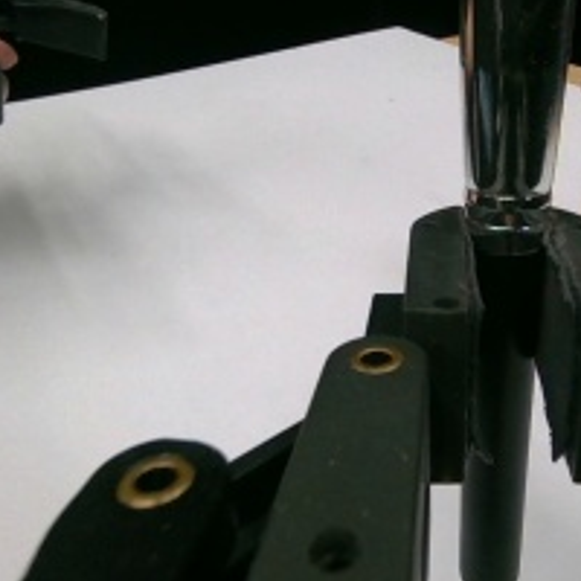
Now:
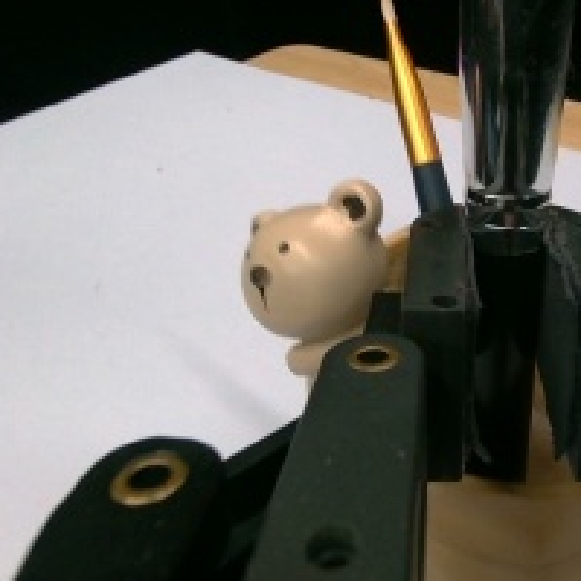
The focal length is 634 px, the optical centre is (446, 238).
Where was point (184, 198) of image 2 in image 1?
[415, 119]
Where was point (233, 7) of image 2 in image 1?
[384, 7]
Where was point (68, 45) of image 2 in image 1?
[249, 17]
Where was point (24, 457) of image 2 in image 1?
[349, 236]
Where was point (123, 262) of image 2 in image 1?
[382, 149]
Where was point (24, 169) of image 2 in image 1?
[288, 85]
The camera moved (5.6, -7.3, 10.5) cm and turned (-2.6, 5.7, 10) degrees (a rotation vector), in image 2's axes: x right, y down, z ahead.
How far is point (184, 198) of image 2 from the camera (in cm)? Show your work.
Match in image 1: (415, 119)
Lens distortion: small
With the camera's turn undone = (415, 119) rotated by (2.6, -5.7, -10) degrees = (328, 100)
Parallax in x = 328 - 184 = 144 px
Pixels from centre = 328 - 446 = -118 px
Depth = (focal length · move right - pixels from centre · move ahead) / parallax = (634 · 5.6 - (-118) · 10.5) / 144 = (3550.4 - (-1239)) / 144 = 4789.4 / 144 = 33.3 cm
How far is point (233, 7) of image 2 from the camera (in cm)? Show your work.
Match in image 1: (384, 7)
Lens distortion: small
With the camera's turn undone = (384, 7) rotated by (2.6, -5.7, -10) degrees = (275, -10)
Parallax in x = 275 - 233 = 42 px
Pixels from centre = 275 - 446 = -171 px
Depth = (focal length · move right - pixels from centre · move ahead) / parallax = (634 · 5.6 - (-171) · 10.5) / 42 = (3550.4 - (-1795.5)) / 42 = 5345.9 / 42 = 127.3 cm
